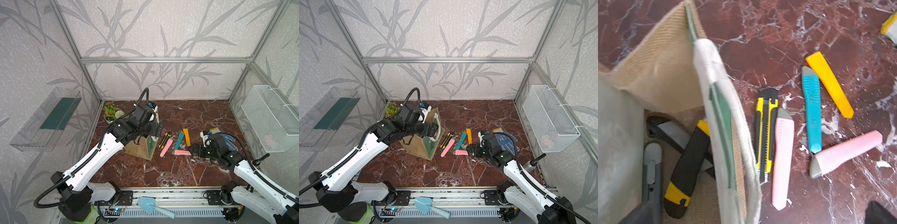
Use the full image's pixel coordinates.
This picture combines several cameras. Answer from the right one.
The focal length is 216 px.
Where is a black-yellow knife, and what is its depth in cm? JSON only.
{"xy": [687, 164], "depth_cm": 33.3}
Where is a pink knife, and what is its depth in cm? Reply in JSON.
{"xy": [845, 153], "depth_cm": 38.8}
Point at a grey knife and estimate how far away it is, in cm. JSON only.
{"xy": [652, 177], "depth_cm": 34.0}
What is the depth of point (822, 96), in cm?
43.3
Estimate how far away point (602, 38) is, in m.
0.422
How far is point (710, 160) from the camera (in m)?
0.354
